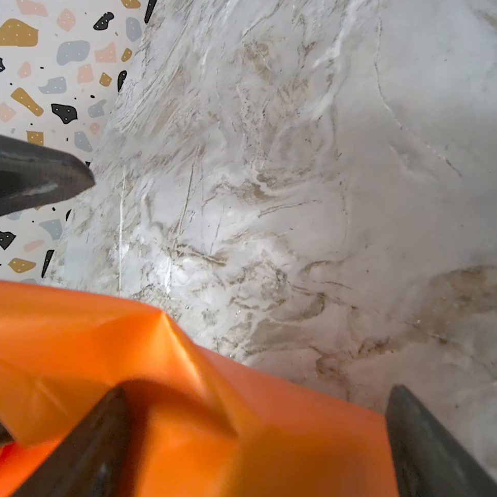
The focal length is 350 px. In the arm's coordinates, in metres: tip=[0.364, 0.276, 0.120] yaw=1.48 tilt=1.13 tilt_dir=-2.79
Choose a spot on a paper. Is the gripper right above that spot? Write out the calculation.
Paper: at (253, 463)
Where the gripper would land: (260, 404)
Error right in the image ≈ 0.011 m (measured in the arm's xy plane; from this camera angle, the point appears left of the landing spot)
Error up in the image ≈ -0.011 m
Image right, in the arm's axes = (cos(yaw), sin(yaw)) = (cos(1.48), sin(1.48)) = (0.091, 0.996)
Image up, in the arm's axes = (-sin(yaw), cos(yaw)) = (-0.996, 0.091)
Move = error right * image right + error up * image up = 0.011 * (0.091, 0.996) + (-0.011) * (-0.996, 0.091) = (0.012, 0.010) m
Target = tip + move = (0.364, 0.276) + (0.012, 0.010) = (0.376, 0.286) m
Distance to move = sqrt(0.012^2 + 0.010^2) = 0.016 m
Lined up (within 0.02 m)? 0.016 < 0.02, so yes
